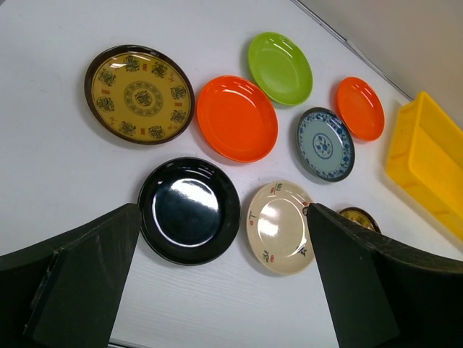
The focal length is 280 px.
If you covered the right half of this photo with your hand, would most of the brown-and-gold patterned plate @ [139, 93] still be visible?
yes

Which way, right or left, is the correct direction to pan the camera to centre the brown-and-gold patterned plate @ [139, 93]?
left

